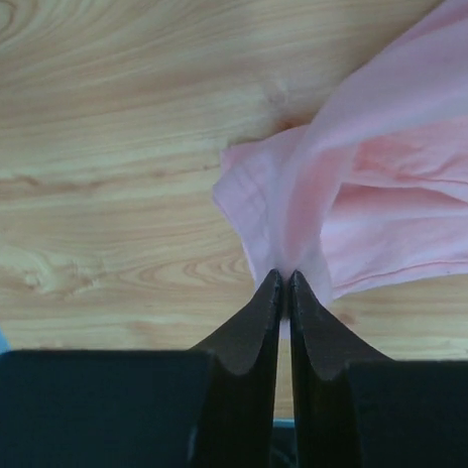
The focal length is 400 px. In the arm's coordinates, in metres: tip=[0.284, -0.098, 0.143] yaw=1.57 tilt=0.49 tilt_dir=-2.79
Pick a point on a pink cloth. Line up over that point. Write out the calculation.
Pink cloth: at (453, 159)
Where the gripper would land: (294, 257)
Gap right in the image ≈ 0.080 m
Gap up in the image ≈ 0.024 m
Image right, in the arm's axes = (cos(yaw), sin(yaw)) = (cos(1.57), sin(1.57)) = (0.001, 1.000)
Image up, in the arm's axes = (-sin(yaw), cos(yaw)) = (-1.000, 0.001)
Move = gap right * image right + gap up * image up = 0.080 * (0.001, 1.000) + 0.024 * (-1.000, 0.001) = (-0.024, 0.080) m
Goal = tip + move = (0.284, -0.098) + (-0.024, 0.080) = (0.260, -0.018) m
Length of the move = sqrt((-0.024)^2 + 0.080^2) = 0.084 m
Already lined up (within 0.02 m)? 0.084 >= 0.02, so no
